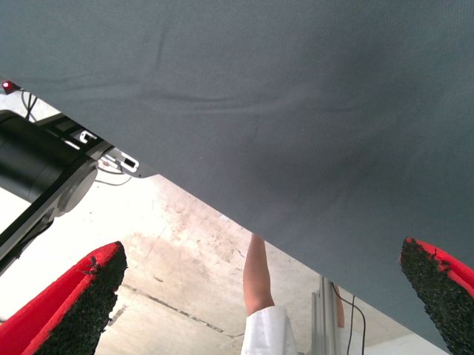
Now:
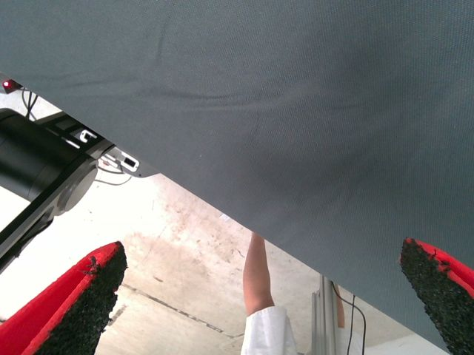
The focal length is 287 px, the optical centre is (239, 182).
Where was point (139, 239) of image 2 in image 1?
[139, 239]
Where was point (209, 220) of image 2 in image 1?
[209, 220]
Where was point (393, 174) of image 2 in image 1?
[392, 175]
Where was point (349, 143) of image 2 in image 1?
[348, 145]
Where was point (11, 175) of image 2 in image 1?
[11, 177]
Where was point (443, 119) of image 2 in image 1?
[441, 121]
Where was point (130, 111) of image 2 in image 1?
[130, 114]
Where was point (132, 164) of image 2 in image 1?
[132, 165]
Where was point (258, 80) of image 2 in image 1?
[258, 84]
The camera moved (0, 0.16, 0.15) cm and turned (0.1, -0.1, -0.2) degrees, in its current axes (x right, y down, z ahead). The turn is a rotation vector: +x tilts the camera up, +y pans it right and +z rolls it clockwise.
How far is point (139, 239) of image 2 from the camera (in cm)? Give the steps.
In image 1: (139, 239)
Lens distortion: small
Corrected for the turn = (139, 239) rotated by (-0.1, 0.1, 0.2) degrees = (139, 239)
Disparity in x = 139 - 139 = 0 px, too small to triangulate
Depth ≈ 182.3 cm
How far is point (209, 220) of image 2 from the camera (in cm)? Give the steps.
In image 1: (209, 220)
Lens distortion: small
Corrected for the turn = (209, 220) rotated by (-0.1, 0.1, 0.2) degrees = (209, 220)
Disparity in x = 209 - 209 = 0 px, too small to triangulate
Depth ≈ 158.6 cm
